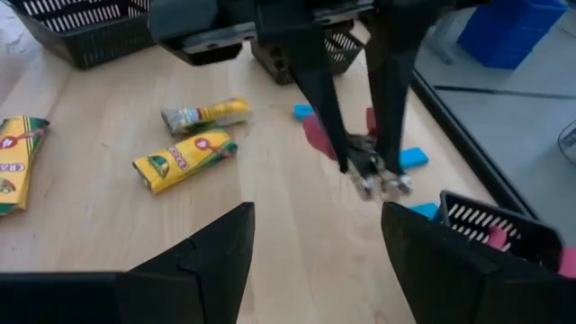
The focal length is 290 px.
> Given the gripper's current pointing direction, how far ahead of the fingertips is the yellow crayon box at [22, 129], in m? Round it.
About 0.16 m along the axis.
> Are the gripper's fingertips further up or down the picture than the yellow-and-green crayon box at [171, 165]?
The gripper's fingertips are further down in the picture.
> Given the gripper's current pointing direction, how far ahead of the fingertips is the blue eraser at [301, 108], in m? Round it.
About 0.28 m along the axis.
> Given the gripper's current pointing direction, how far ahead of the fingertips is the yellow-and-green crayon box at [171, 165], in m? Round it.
About 0.15 m along the axis.
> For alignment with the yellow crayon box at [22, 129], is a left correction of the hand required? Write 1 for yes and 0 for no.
1
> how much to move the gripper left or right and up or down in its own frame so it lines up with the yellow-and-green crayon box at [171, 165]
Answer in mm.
It's 119 mm left and 39 mm down.
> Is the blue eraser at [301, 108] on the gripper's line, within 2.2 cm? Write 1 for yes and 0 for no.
1
